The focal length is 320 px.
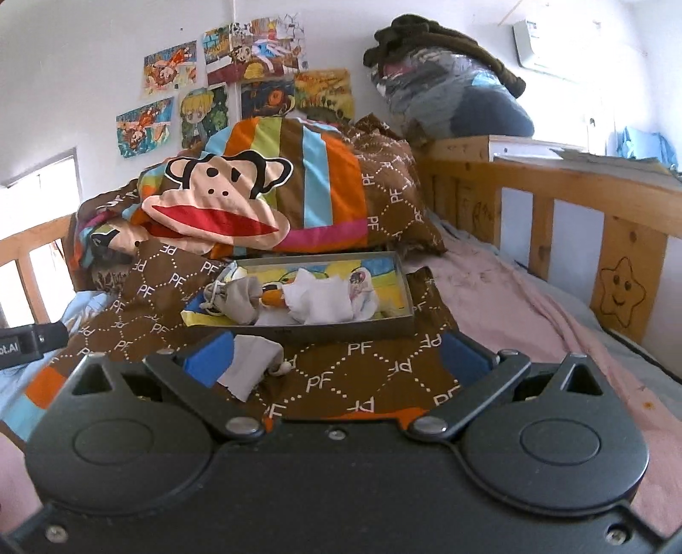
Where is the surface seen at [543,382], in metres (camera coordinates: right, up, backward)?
(0.058, -0.036, -0.071)

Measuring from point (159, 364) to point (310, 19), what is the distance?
5.538 feet

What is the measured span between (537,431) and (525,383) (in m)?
0.030

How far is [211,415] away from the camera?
0.056m

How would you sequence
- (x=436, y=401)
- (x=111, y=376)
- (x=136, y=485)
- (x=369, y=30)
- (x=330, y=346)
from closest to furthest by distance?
(x=136, y=485) < (x=111, y=376) < (x=436, y=401) < (x=330, y=346) < (x=369, y=30)

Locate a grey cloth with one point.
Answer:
[252,368]

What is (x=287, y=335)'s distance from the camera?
0.477 meters

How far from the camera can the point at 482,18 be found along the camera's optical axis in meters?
1.337

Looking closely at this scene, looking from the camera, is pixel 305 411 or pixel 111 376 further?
pixel 305 411

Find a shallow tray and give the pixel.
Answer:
[405, 318]

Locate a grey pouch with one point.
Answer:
(239, 300)

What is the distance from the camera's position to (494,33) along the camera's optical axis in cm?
136.8

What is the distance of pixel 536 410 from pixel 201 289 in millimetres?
669

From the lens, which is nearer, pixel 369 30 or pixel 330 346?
pixel 330 346

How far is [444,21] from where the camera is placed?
1323mm

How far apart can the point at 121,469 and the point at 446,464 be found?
0.188ft

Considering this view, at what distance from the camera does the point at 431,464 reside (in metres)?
0.044

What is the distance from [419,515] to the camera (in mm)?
33

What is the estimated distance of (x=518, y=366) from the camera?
2.94 inches

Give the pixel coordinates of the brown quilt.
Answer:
(358,375)

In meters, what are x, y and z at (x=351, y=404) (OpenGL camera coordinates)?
(0.011, -0.184, -0.359)
